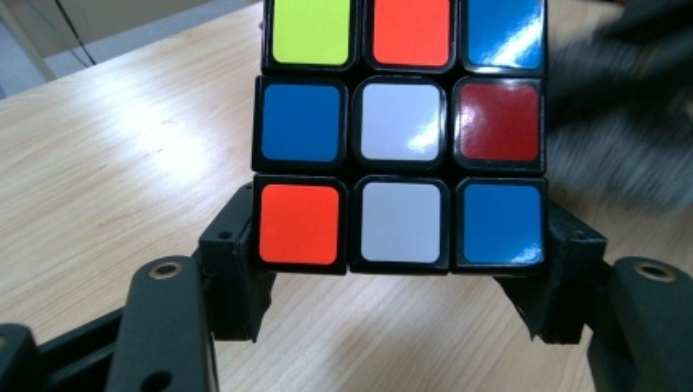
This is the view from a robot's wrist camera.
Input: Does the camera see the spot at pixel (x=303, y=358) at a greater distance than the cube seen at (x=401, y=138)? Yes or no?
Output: yes
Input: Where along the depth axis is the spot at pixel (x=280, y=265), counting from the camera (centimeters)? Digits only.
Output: 7.5
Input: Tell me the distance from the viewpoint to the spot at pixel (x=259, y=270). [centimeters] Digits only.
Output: 7.6
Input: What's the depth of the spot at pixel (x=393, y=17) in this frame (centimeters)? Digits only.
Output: 7.8
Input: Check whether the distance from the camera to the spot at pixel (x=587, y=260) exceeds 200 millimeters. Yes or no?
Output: no
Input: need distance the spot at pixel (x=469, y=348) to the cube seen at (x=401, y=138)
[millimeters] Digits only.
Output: 118
